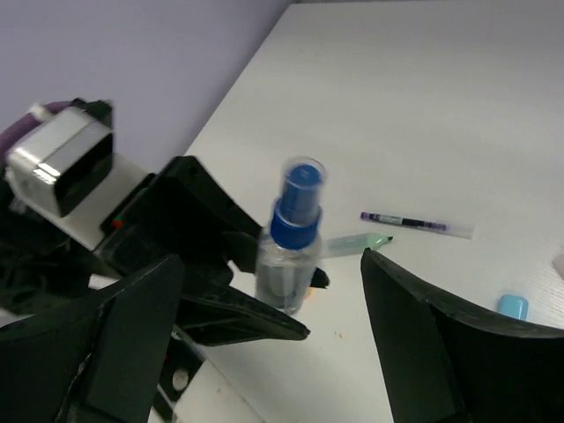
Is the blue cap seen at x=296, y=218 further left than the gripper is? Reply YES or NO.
NO.
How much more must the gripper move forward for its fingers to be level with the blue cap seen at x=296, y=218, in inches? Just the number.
0.4
